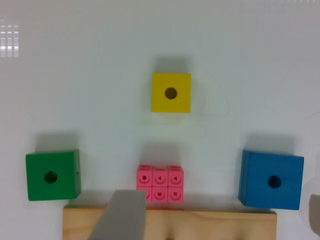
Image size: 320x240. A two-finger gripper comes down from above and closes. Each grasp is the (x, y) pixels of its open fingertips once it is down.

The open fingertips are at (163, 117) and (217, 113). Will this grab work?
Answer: No

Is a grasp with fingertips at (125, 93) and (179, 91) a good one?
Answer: No

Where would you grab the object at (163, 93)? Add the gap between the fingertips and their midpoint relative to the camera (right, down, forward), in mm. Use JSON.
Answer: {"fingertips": [[144, 93], [197, 94]], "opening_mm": 71, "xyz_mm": [14, -34, 406]}

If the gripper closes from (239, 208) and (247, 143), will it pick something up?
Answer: Yes

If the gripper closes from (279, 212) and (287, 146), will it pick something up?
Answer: Yes

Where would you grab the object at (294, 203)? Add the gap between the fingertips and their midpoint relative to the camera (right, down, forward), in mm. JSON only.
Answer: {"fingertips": [[264, 210], [274, 145]], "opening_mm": 89, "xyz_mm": [145, 79, 412]}

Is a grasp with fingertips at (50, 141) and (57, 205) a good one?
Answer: Yes

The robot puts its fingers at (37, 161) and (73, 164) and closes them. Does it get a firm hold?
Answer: No

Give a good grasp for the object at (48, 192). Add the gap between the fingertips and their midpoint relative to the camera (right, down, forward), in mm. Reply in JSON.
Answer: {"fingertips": [[24, 175], [87, 171]], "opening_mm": 83, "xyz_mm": [-138, 71, 408]}

